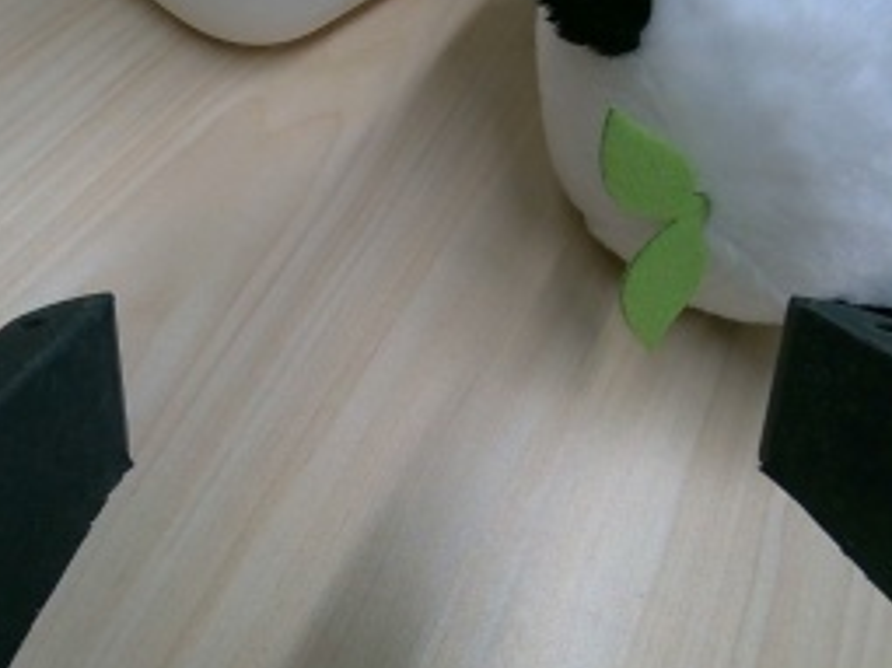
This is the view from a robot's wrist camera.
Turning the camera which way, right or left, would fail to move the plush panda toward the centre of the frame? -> Left.
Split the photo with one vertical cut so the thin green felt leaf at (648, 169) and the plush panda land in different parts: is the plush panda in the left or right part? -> Right.
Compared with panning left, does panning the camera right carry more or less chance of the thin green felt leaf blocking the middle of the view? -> More.
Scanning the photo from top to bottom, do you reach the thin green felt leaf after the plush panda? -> Yes.
